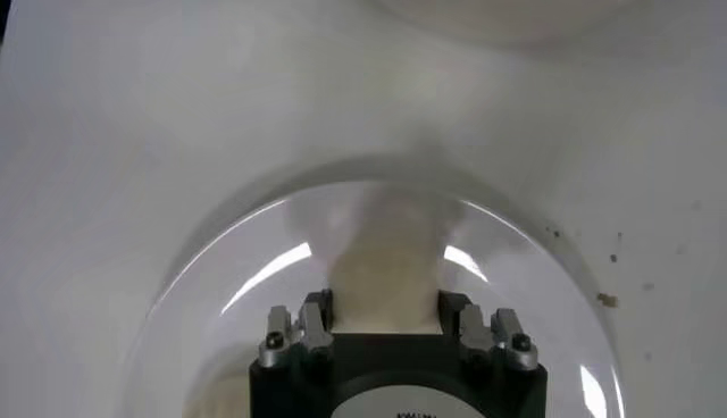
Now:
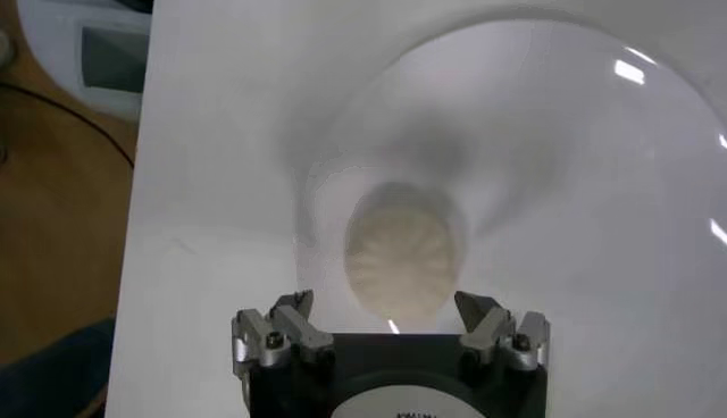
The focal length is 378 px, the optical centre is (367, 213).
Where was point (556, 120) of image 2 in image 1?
[423, 275]
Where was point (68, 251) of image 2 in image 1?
out of view
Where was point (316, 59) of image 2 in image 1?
[169, 200]
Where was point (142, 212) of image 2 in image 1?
out of view
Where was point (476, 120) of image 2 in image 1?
[338, 274]
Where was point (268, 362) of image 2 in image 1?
on the gripper
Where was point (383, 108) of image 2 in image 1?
[233, 262]
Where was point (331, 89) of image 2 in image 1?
[184, 232]
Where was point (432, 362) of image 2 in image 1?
on the gripper
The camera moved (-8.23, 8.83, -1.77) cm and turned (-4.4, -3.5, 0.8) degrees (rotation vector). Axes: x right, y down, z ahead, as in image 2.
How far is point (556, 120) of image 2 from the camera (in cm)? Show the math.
Same point in image 1: (423, 275)
Lens distortion: small
Corrected for the turn = (423, 275) rotated by (4.4, 3.5, -0.8) degrees = (447, 245)
Parallax in y = 245 - 120 = 125 px
Pixels from centre = 245 - 213 = 32 px
Depth = (focal length · move down - pixels from centre · move ahead) / parallax = (378 · 8.83 - 32 · (-1.77)) / 125 = (3337.74 - (-56.64)) / 125 = 3394.38 / 125 = 27.2 cm
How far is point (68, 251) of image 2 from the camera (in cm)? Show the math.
Same point in image 1: out of view, so can't triangulate
Estimated depth ≈ 115.2 cm
